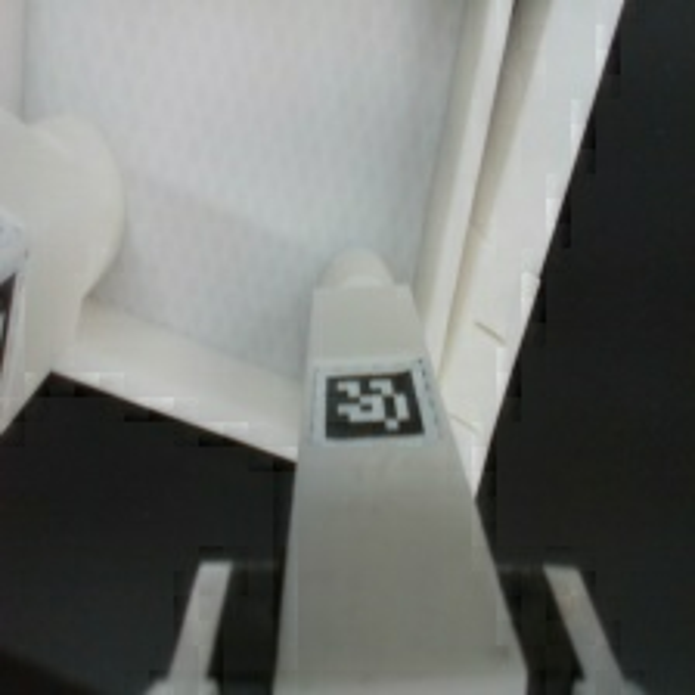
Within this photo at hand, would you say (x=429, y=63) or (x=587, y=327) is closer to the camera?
(x=429, y=63)

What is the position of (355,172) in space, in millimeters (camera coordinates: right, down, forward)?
(1, -35, 178)

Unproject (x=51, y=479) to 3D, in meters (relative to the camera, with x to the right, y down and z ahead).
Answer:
(-0.120, 0.031, 0.196)

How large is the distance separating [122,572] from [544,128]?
18.8 centimetres

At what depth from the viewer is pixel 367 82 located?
0.566 feet

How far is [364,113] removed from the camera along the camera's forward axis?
0.175 meters

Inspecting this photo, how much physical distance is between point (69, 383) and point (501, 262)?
161mm

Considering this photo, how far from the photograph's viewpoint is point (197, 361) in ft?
0.580

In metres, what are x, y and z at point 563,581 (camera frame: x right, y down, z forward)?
(0.035, 0.022, 0.081)

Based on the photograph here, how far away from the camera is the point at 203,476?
0.654ft

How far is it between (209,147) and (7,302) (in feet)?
0.248

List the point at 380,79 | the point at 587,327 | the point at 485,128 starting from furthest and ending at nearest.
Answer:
the point at 587,327 → the point at 380,79 → the point at 485,128

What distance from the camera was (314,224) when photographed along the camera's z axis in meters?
0.181

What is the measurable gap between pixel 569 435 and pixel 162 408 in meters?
0.159

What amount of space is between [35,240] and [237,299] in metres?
0.074

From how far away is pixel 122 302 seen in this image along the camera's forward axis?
18.2cm

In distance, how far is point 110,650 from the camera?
0.696 ft

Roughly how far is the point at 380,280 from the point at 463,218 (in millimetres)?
31

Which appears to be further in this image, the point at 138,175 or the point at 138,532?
the point at 138,532

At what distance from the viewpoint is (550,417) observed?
203 mm

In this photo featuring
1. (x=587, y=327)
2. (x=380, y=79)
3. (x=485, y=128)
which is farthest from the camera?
(x=587, y=327)

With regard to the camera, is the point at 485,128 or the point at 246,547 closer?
the point at 485,128

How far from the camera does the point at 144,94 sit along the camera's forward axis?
169 mm
